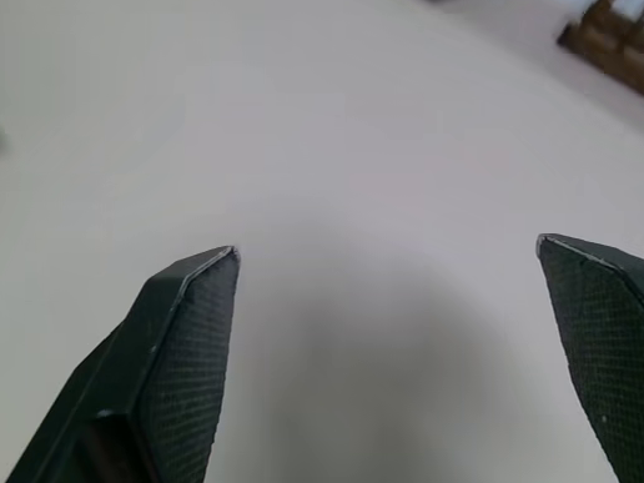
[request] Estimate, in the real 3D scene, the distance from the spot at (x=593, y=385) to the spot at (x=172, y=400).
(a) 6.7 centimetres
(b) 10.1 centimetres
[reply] a
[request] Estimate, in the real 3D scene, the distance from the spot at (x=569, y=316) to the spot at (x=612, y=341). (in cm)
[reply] 1.5 centimetres.
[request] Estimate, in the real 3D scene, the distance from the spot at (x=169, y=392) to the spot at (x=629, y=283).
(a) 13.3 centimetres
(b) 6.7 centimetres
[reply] b
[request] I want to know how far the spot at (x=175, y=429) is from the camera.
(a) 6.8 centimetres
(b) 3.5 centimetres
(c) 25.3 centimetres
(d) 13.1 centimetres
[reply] a
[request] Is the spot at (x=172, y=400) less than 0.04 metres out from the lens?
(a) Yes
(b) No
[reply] b
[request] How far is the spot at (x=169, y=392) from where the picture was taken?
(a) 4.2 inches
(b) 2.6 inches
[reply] b
